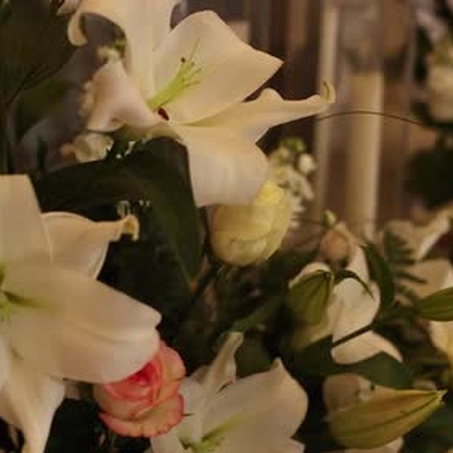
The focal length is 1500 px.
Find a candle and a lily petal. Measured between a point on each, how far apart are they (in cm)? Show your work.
Candle: at (363, 151), depth: about 146.7 cm
Lily petal: at (77, 325), depth: about 84.3 cm
Difference across the image: about 29.7 cm
Depth difference = 146.7 - 84.3 = 62.4 cm
Distance = sqrt(difference across the image^2 + depth difference^2) = sqrt(29.7^2 + 62.4^2) = 69.1 cm
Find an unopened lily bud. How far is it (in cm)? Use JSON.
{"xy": [383, 418], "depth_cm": 100.2}
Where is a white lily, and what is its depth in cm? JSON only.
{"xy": [4, 317], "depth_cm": 86.2}
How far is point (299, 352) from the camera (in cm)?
107.1
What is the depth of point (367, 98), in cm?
148.2
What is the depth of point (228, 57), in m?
0.943
